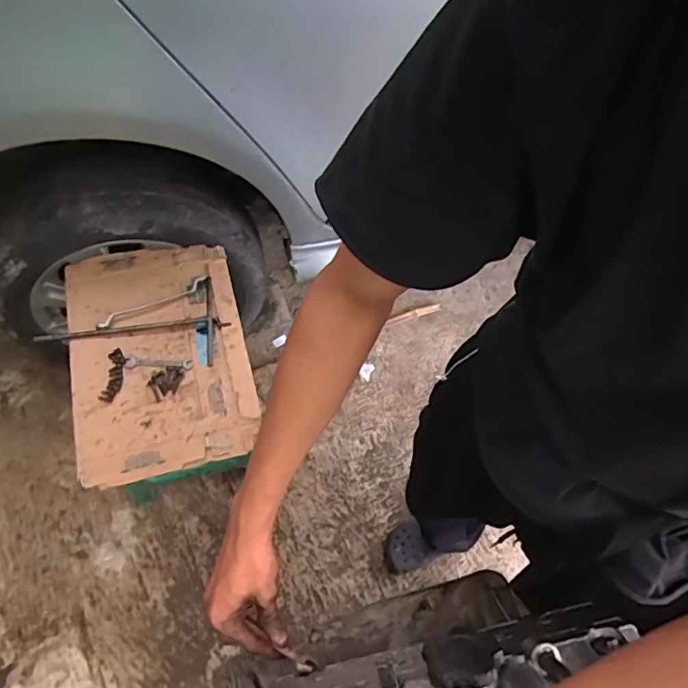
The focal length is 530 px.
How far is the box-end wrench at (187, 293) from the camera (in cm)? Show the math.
Edges: (95, 329), (207, 280)
Actual size across the line of sight ~ 21.9 cm
Apparent size = sqrt((207 - 95)**2 + (329 - 280)**2) = 122 px
Distance from the camera = focal length * actual size / apparent size = 530 * 21.9 / 122 = 95.1 cm
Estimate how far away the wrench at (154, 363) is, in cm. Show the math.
Edges: (125, 362), (192, 363)
Actual size across the line of sight ~ 11.4 cm
Apparent size = sqrt((192 - 125)**2 + (363 - 362)**2) = 67 px
Distance from the camera = focal length * actual size / apparent size = 530 * 11.4 / 67 = 90.2 cm
